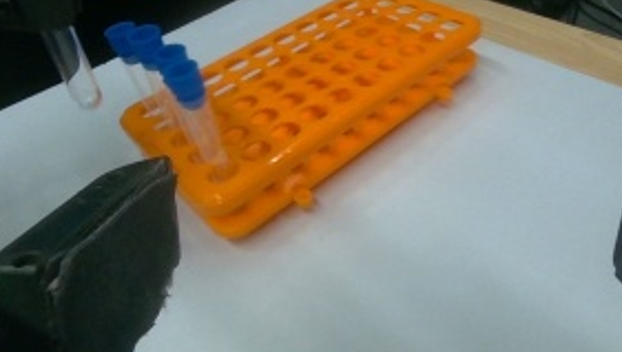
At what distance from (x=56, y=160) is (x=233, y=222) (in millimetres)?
188

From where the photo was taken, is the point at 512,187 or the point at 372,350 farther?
the point at 512,187

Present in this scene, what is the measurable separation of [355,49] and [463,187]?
0.408ft

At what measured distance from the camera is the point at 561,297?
0.772 feet

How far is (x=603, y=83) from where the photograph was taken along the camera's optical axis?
13.47 inches

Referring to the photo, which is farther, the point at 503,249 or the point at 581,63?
the point at 581,63

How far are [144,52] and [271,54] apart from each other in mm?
126

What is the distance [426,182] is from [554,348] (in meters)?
0.121

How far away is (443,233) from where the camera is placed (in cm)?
27.5

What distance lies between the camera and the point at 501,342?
0.742ft

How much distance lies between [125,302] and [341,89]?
9.86 inches

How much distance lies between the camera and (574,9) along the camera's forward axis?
61.14 inches

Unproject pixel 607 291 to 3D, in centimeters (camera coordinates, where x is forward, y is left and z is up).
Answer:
(23.3, -14.9, -5.8)

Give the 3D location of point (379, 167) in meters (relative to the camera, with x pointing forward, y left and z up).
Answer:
(0.321, -0.047, 0.006)

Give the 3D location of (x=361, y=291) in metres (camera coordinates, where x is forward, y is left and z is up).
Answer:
(0.259, -0.028, -0.061)

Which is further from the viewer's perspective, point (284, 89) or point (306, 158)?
point (284, 89)

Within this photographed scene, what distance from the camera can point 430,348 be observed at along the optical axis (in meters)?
0.231

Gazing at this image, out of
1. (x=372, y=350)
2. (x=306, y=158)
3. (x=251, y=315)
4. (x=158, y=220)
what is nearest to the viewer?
(x=158, y=220)

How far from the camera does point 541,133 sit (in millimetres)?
316

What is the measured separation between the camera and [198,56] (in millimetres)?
466

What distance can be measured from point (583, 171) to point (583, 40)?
0.194 metres

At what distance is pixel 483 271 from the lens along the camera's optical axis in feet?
0.832

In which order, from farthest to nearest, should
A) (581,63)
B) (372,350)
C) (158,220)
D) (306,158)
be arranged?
(581,63) → (306,158) → (372,350) → (158,220)
